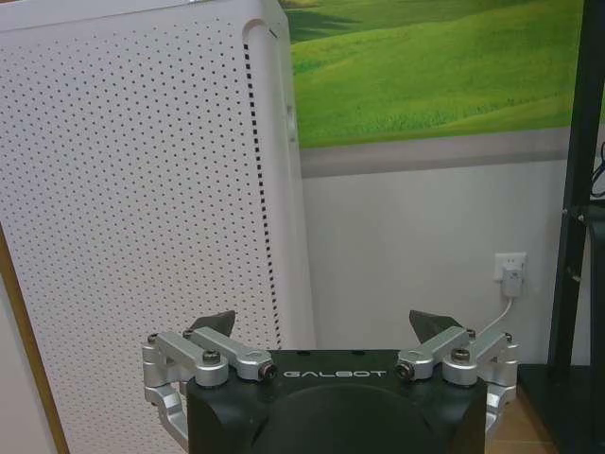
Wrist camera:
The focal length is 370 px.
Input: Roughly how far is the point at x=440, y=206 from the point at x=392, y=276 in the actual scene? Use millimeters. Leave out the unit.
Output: 253
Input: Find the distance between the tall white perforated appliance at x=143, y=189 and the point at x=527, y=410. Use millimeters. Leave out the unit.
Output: 1181
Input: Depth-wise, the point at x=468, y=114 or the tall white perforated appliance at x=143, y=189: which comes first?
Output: tall white perforated appliance at x=143, y=189
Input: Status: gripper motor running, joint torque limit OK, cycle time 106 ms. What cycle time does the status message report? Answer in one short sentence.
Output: The reported cycle time is 106 ms.
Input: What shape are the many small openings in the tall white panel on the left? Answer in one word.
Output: Round
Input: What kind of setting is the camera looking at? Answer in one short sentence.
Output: It is an indoor room with a pale wall.
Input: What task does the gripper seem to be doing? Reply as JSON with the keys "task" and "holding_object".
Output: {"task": "none apparent, the gripper is open and empty", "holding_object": false}
